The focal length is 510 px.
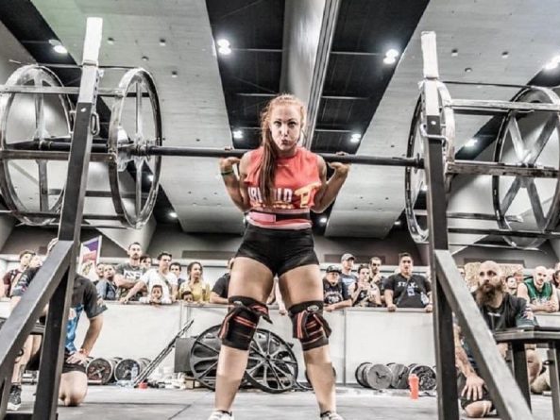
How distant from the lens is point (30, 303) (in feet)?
4.58

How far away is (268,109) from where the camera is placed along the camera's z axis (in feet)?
6.83

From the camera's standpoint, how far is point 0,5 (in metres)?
7.63

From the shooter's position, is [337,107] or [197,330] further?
[337,107]

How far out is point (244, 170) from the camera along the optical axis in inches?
81.7

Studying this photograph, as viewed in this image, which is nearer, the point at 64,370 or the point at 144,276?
the point at 64,370

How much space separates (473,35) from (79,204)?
6.52 meters

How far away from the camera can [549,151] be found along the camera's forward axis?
389 inches

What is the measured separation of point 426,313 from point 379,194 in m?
6.82

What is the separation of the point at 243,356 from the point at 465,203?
12.6m

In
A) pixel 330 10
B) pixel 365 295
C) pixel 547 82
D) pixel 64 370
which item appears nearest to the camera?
pixel 64 370

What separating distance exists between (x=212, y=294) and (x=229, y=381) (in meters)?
4.78

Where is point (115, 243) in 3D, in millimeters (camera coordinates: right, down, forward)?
(-5268, 1060, 16336)

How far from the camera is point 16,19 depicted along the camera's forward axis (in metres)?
7.95

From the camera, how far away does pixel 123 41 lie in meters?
7.53

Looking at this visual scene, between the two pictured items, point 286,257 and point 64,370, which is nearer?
point 286,257

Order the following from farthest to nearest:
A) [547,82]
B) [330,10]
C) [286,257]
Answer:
[547,82] > [330,10] > [286,257]

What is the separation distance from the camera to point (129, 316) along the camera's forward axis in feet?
20.8

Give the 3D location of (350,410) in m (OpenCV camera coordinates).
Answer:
(0.50, 1.41, 3.57)

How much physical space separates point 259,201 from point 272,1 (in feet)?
20.4

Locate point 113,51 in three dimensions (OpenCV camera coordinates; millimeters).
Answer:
(-2564, -2448, 7863)

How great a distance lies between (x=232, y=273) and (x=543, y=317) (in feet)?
16.9

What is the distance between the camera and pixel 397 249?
17.7 meters
